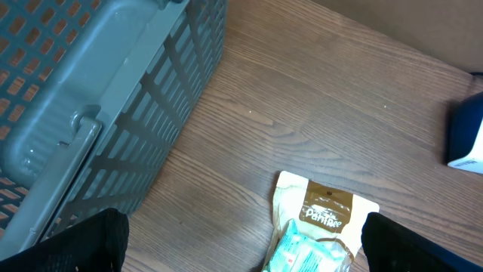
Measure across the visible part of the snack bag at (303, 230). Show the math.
Actual span ≈ 12.8 cm
Edges: (273, 221), (359, 249)
Span in the image = √((359 - 273)² + (249 - 221)²) = 90 px
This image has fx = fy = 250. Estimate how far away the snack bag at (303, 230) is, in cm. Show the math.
Distance from the camera = focal length × actual span / span in the image = 250 × 12.8 / 90 = 35.6 cm
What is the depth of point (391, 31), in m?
0.45
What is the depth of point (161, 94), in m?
0.23
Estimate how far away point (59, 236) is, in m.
0.07
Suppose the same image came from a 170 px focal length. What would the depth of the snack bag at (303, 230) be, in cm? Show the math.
Distance from the camera = focal length × actual span / span in the image = 170 × 12.8 / 90 = 24.2 cm
